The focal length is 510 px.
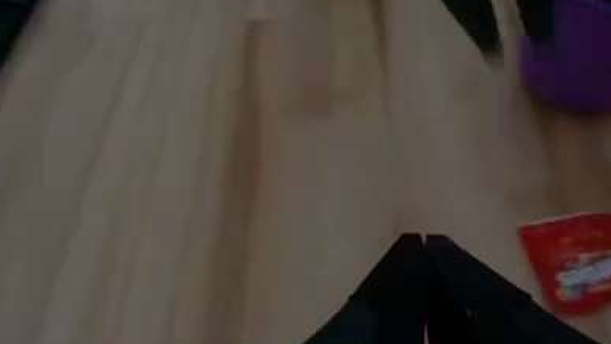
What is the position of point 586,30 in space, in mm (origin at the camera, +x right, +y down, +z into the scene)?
(200, -101, 337)

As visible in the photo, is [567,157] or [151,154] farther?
[151,154]

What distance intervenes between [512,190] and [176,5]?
16.44 inches

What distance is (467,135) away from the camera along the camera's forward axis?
0.428m

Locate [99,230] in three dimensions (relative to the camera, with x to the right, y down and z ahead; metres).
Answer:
(-0.158, 0.045, 0.423)

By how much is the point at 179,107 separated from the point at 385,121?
7.53 inches

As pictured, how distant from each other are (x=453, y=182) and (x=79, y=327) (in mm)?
292

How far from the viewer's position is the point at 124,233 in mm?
417

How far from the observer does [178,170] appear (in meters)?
0.448

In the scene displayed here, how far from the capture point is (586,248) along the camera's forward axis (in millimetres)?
340

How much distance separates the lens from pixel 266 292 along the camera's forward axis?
0.370 meters

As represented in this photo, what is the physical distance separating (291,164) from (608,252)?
25.6cm

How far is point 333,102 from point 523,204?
0.633ft

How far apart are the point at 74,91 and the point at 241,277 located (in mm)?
272

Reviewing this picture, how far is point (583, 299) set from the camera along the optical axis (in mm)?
321

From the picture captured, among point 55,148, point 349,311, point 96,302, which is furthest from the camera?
point 55,148

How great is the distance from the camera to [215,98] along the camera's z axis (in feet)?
1.620

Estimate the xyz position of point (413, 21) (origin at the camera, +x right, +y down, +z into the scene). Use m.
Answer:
(0.115, -0.160, 0.528)

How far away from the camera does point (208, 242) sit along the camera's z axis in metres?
0.401

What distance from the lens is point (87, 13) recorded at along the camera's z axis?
0.601 m

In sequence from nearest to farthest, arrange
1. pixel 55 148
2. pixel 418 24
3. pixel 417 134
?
pixel 417 134 < pixel 55 148 < pixel 418 24

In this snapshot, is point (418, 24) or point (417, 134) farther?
point (418, 24)
